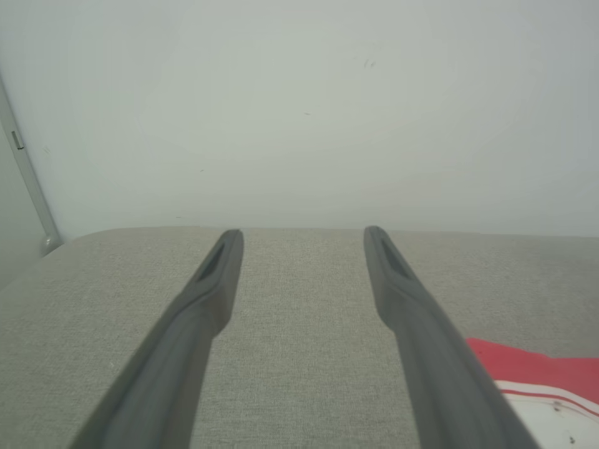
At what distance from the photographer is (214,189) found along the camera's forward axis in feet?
2.153

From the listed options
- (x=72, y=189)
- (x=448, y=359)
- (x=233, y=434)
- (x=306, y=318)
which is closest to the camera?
(x=448, y=359)

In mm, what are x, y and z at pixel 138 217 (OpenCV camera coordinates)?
(-354, -17, 696)

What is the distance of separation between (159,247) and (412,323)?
44.3 cm

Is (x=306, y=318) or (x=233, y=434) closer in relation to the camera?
(x=233, y=434)

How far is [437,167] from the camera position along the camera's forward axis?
61.8cm

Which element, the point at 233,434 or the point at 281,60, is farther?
the point at 281,60

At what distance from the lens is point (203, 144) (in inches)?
24.07

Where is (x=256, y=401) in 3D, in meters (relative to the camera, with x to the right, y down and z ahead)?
(-0.033, 0.138, 0.245)

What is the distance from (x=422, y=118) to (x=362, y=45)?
17.6 cm

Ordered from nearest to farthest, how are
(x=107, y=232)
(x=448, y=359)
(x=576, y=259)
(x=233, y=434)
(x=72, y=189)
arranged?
(x=448, y=359) < (x=233, y=434) < (x=576, y=259) < (x=107, y=232) < (x=72, y=189)

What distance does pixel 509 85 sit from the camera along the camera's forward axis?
1.766ft

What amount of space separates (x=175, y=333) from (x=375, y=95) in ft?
1.894

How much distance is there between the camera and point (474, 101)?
554 mm

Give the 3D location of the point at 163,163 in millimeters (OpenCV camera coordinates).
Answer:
(-273, -124, 633)

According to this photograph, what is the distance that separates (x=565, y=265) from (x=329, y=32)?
1.708 feet

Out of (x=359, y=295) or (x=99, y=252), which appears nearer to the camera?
(x=359, y=295)

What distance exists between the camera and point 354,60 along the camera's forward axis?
1.738 ft

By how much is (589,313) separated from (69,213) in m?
0.928

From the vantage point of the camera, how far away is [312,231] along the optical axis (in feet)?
1.647

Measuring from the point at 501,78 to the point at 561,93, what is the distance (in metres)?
0.130

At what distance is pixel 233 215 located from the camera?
2.244 ft

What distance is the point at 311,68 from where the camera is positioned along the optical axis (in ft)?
1.766
